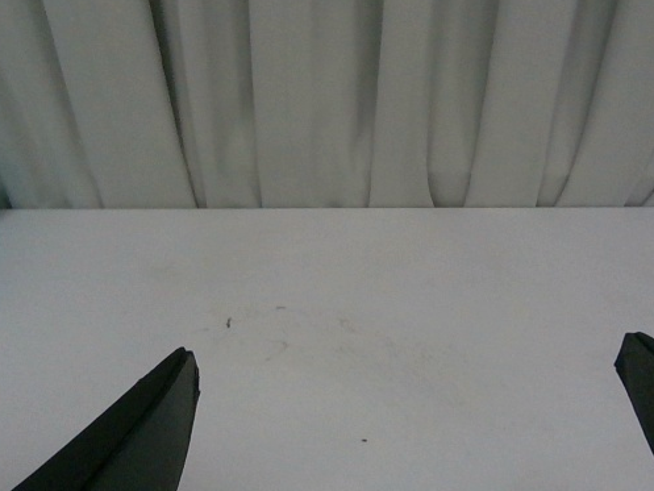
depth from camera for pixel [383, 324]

About 50.7 centimetres.

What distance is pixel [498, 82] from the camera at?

About 55.8 centimetres.

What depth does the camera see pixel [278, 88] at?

About 57.1 centimetres.

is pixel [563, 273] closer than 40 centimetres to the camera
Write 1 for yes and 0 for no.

0

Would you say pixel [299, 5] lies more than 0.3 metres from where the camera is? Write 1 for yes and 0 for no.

1

